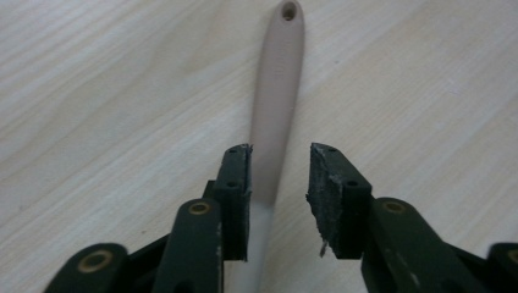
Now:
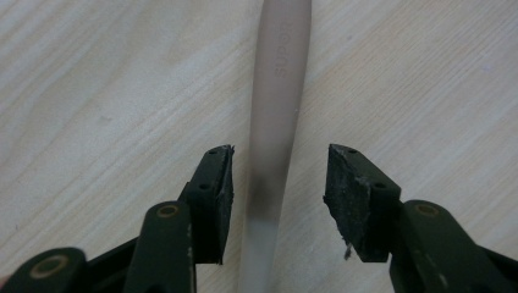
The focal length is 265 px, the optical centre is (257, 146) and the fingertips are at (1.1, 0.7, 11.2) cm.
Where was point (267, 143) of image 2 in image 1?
[266, 135]
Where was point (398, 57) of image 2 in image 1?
[379, 79]
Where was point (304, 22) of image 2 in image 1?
[299, 42]
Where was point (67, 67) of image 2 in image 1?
[101, 71]
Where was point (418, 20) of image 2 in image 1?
[393, 52]
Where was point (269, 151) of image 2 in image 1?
[267, 143]
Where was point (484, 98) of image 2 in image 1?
[456, 116]
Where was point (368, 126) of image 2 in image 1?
[356, 133]
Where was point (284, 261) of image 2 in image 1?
[278, 261]
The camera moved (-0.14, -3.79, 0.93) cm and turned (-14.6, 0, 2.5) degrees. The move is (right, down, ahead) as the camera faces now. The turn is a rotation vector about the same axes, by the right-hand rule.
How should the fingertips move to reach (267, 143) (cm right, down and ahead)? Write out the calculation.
Same point in image 1: (266, 135)
Lens distortion: small
With the camera's turn undone = (266, 135) rotated by (14.6, 0, -2.5) degrees = (264, 65)
Parallax in y = 65 − 143 = -78 px
Pixels from centre = 65 − 146 = -81 px
Depth = (focal length × move down − pixels from centre × move ahead) ÷ parallax = (265 × (-3.79) − (-81) × 0.93) ÷ (-78) = (-1004.35 − (-75.33)) ÷ (-78) = -929.02 ÷ (-78) = 11.9 cm
Right of the camera = (x − centre x) × depth ÷ focal length = (267 − 257) × 11.9 ÷ 265 = 0.4 cm
Down from the camera = (y − centre y) × depth ÷ focal length = (143 − 146) × 11.9 ÷ 265 = -0.1 cm
From the fingertips = (right, down, depth) − fingertips = (0.4, -0.1, 11.9) − (1.1, 0.7, 11.2) = (-0.7, -0.8, 0.7) cm
Would the fingertips close on that exact spot? maybe
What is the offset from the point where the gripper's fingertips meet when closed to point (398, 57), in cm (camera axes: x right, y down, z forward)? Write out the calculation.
Same point in image 1: (379, 79)
Lens distortion: small
With the camera's turn undone = (379, 79) rotated by (14.6, 0, -2.5) degrees = (387, -6)
Parallax in y = -6 − 57 = -63 px
Pixels from centre = -6 − 146 = -152 px
Depth = (focal length × move down − pixels from centre × move ahead) ÷ parallax = (265 × (-3.79) − (-152) × 0.93) ÷ (-63) = (-1004.35 − (-141.36)) ÷ (-63) = -862.99 ÷ (-63) = 13.7 cm
Right of the camera = (x − centre x) × depth ÷ focal length = (398 − 257) × 13.7 ÷ 265 = 7.3 cm
Down from the camera = (y − centre y) × depth ÷ focal length = (57 − 146) × 13.7 ÷ 265 = -4.6 cm
From the fingertips = (right, down, depth) − fingertips = (7.3, -4.6, 13.7) − (1.1, 0.7, 11.2) = (6.2, -5.3, 2.5) cm
Would the fingertips close on that exact spot? no
